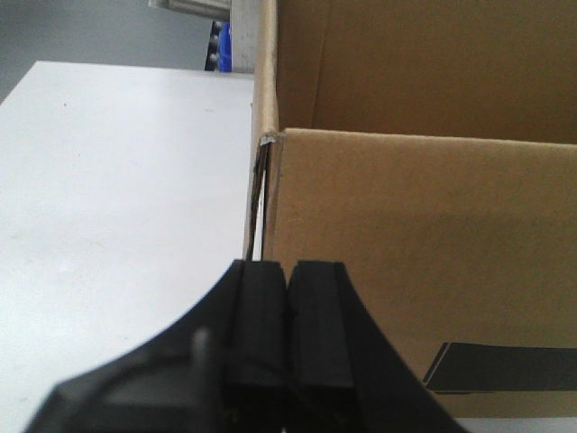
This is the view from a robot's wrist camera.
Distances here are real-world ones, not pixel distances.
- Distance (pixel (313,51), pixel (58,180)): 331 millimeters
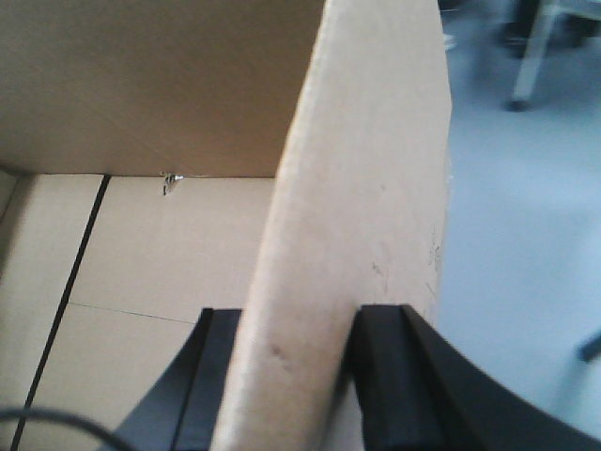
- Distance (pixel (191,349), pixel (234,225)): 282 millimeters
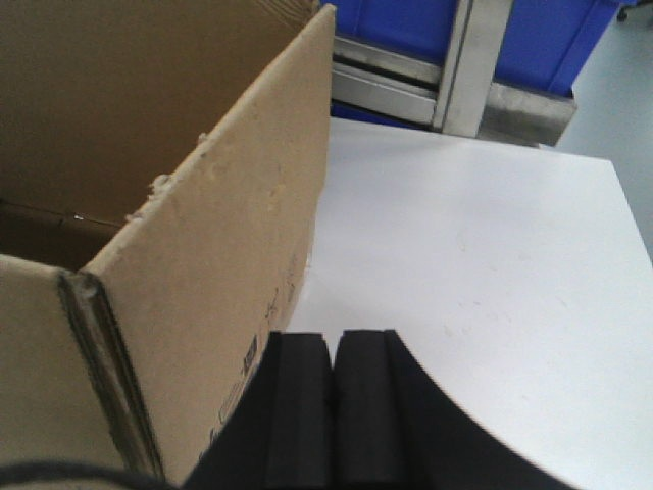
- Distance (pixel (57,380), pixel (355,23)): 673 millimeters
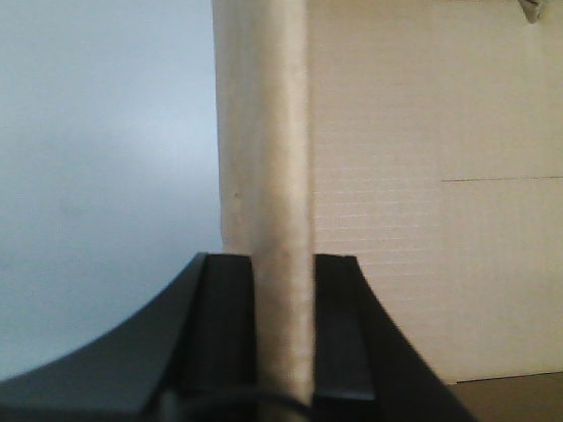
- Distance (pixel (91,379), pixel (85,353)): 9 millimeters
